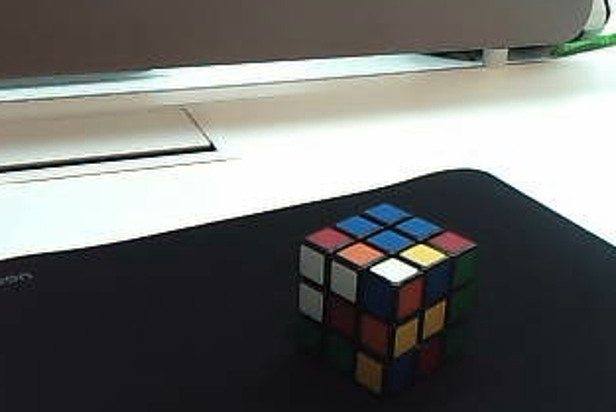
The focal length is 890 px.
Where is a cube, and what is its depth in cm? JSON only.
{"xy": [384, 273], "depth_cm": 36.9}
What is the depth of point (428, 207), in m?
0.563
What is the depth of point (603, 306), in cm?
47.1
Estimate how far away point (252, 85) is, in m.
0.759
